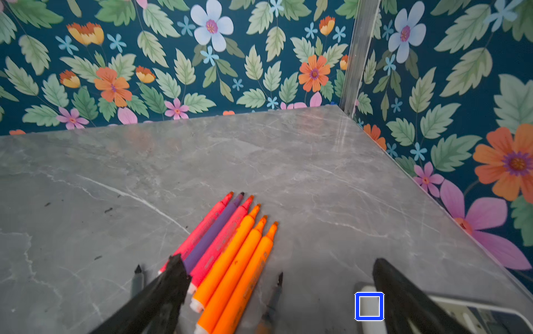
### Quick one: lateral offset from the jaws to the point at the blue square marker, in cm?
8.8 cm right

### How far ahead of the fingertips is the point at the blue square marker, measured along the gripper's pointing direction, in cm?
around 3.9 cm

